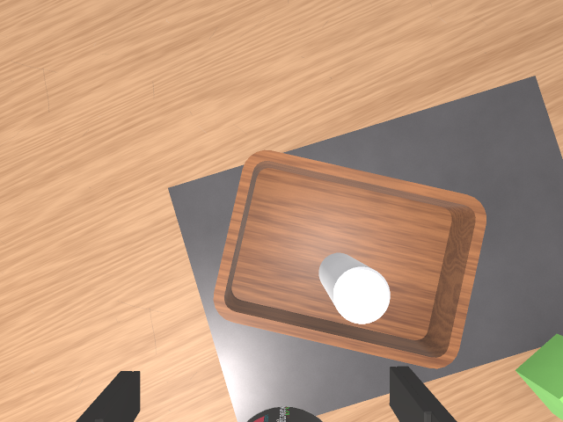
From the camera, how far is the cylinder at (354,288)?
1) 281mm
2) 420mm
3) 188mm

3

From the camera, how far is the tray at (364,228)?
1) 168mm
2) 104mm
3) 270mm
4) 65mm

3

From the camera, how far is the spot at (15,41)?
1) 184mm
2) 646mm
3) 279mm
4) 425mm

3

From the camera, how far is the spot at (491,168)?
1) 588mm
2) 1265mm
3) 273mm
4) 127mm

3

